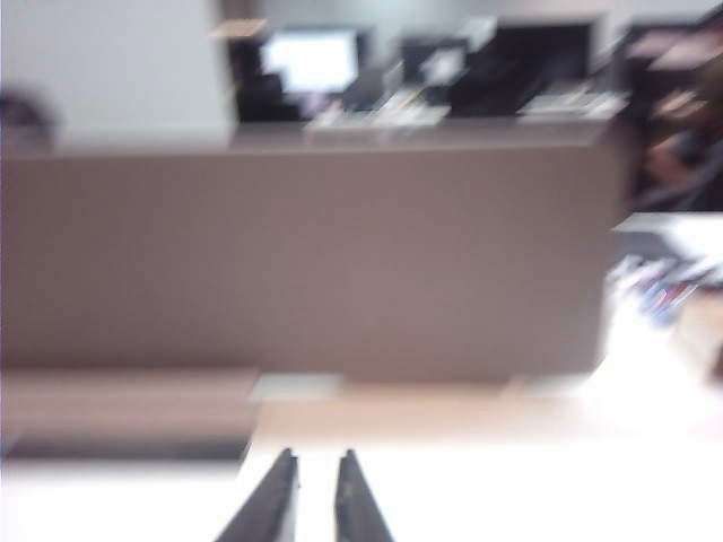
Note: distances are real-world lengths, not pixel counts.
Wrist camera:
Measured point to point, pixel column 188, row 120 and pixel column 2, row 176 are 5.0 ft apart.
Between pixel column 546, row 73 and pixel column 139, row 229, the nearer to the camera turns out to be pixel column 139, row 229.
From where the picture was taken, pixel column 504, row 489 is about 1.7 ft away.
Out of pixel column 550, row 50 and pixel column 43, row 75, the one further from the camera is pixel column 550, row 50.
